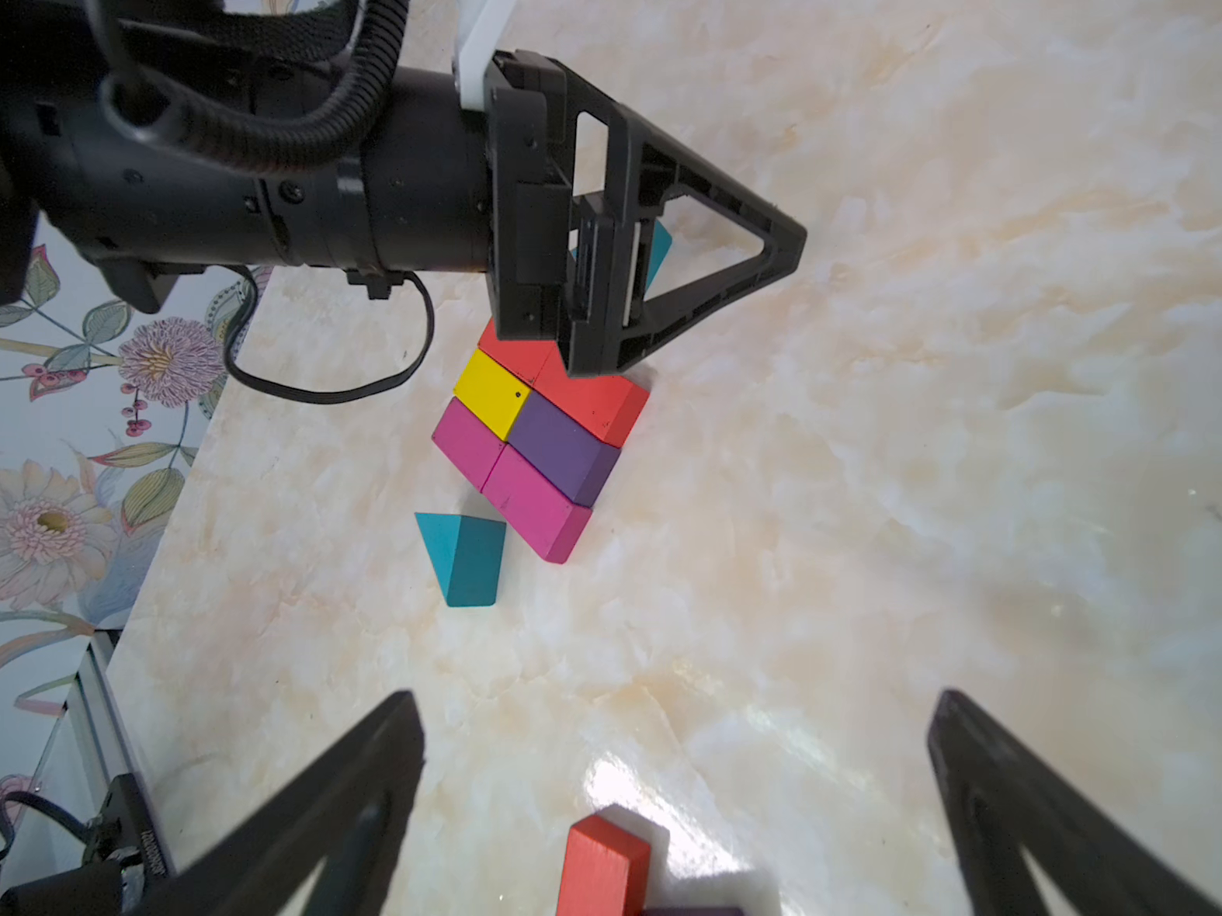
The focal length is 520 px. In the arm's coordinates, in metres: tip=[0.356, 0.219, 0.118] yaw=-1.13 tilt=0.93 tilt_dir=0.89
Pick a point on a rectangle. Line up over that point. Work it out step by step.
Rectangle: pixel (553, 442)
Spot straight below the gripper: (828, 683)
Gap right in the picture ≈ -0.121 m
Gap up in the picture ≈ 0.098 m
Picture right, in the arm's axes = (cos(yaw), sin(yaw)) = (cos(-1.13), sin(-1.13)) = (0.427, -0.904)
Picture up, in the arm's axes = (-sin(yaw), cos(yaw)) = (0.904, 0.427)
Move = gap right × picture right + gap up × picture up = -0.121 × (0.427, -0.904) + 0.098 × (0.904, 0.427) = (0.037, 0.151) m
New position = tip + move = (0.356, 0.219) + (0.037, 0.151) = (0.393, 0.370) m
Length of the move = √(0.037² + 0.151²) = 0.155 m
Lined up already (within 0.02 m)? 0.155 ≥ 0.02, so no
